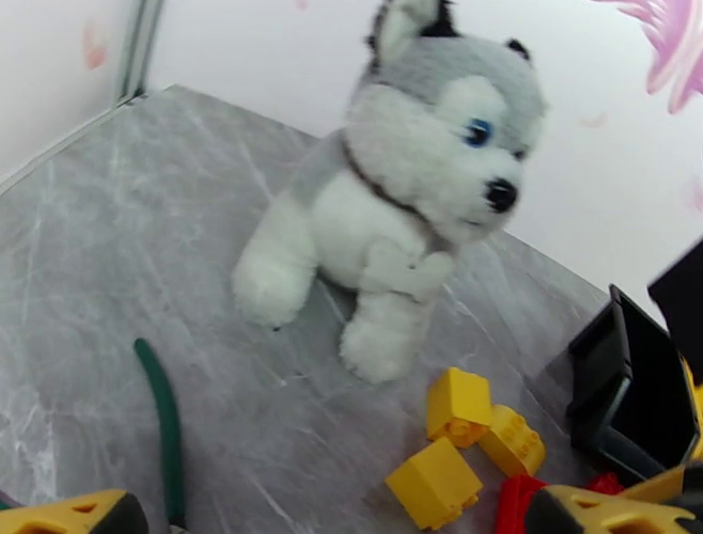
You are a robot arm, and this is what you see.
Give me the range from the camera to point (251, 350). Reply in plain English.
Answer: 27.2 centimetres, roughly.
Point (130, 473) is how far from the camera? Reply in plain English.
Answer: Maybe 18.4 centimetres.
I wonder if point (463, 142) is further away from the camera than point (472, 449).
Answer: nope
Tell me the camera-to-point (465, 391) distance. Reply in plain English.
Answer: 27.5 centimetres from the camera.
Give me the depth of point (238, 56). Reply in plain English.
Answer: 48.8 centimetres or so.
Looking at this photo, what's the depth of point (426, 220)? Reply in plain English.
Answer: About 24.7 centimetres.
